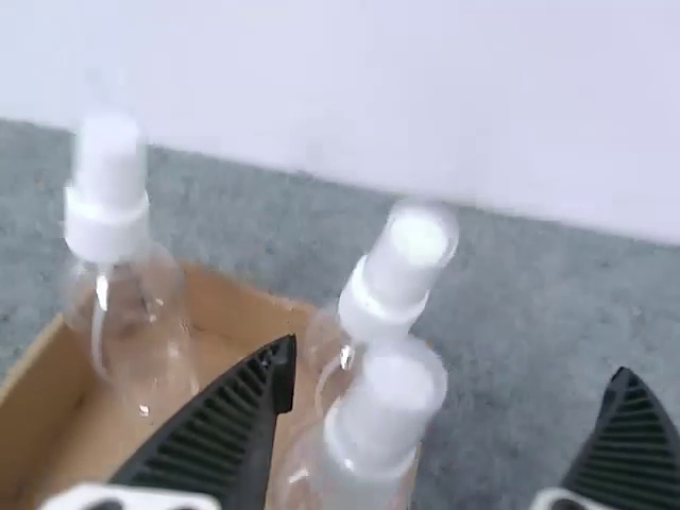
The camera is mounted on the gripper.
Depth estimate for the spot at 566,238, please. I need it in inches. 17.6
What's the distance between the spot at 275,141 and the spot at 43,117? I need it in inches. 8.7
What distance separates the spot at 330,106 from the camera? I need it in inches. 17.8
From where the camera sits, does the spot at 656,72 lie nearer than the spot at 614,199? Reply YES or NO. YES.
